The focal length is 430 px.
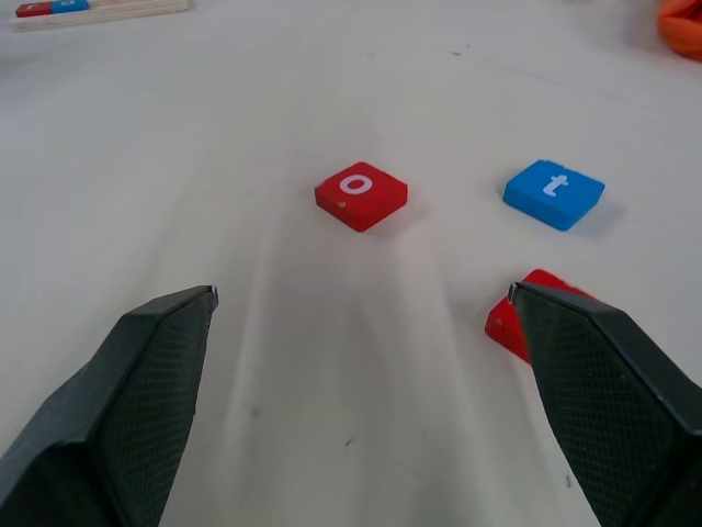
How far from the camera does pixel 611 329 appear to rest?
0.070m

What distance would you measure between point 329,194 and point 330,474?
0.115 meters

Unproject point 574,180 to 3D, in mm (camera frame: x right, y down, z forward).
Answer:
(99, -36, 185)

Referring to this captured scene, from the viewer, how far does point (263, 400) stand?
0.434ft

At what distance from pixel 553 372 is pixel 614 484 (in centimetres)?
2.3

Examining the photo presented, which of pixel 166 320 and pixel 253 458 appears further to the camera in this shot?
pixel 253 458

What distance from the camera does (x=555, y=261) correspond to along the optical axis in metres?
0.165

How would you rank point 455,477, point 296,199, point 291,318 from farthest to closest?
point 296,199 > point 291,318 > point 455,477

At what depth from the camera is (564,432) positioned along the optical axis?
80 mm

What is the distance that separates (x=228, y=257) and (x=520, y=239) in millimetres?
120

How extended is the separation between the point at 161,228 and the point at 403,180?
115 millimetres

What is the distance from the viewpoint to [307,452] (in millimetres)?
120

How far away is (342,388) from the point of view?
0.133 metres

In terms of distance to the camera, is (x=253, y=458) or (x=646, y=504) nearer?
(x=646, y=504)

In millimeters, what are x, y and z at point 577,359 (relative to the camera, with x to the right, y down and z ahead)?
(41, 17, 75)

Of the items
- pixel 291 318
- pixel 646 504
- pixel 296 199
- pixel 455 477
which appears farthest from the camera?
pixel 296 199

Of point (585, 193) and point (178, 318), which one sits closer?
point (178, 318)

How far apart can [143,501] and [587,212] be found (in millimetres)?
185

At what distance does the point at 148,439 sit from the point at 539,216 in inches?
6.58

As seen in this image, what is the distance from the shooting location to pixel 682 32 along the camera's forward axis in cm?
29.7

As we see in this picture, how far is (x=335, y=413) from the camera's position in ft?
0.419

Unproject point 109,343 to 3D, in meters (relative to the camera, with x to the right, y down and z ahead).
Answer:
(-0.037, 0.013, 0.068)

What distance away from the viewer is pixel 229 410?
13.0cm
